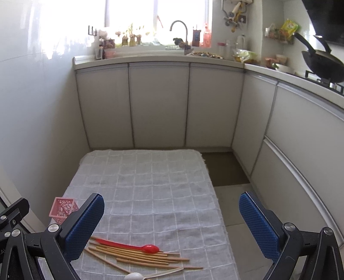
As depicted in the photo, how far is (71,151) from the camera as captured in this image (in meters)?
0.88

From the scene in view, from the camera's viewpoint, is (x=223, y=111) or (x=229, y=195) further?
(x=223, y=111)

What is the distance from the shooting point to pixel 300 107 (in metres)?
0.50

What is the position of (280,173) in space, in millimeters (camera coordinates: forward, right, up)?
(642, 520, -130)

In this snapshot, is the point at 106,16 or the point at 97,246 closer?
the point at 97,246

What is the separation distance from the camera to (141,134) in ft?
3.72

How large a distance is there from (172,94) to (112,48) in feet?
2.73

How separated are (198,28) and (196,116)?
3.021 ft

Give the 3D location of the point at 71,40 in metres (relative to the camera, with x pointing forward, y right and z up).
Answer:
(0.700, -0.644, 0.671)

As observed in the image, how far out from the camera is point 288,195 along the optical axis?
57.2 cm

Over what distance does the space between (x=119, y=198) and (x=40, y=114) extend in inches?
22.09

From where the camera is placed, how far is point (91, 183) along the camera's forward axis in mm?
570

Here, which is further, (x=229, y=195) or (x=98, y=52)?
(x=98, y=52)

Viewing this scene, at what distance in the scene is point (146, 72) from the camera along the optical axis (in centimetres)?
90.9

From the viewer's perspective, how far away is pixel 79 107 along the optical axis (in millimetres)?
966

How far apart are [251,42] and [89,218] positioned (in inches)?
63.82

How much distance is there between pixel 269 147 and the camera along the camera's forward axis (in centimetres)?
73.8
